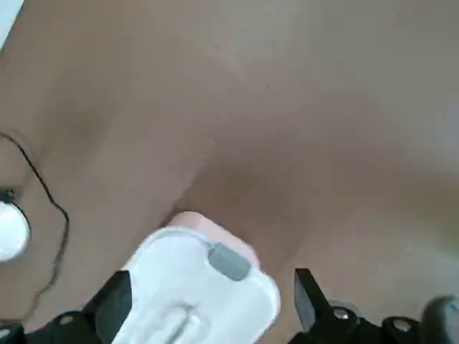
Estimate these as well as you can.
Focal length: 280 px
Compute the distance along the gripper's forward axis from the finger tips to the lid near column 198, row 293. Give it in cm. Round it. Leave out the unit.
24
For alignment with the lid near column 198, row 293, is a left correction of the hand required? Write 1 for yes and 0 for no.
1
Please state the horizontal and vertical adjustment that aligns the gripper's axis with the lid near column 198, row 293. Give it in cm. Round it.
left: 4 / down: 15
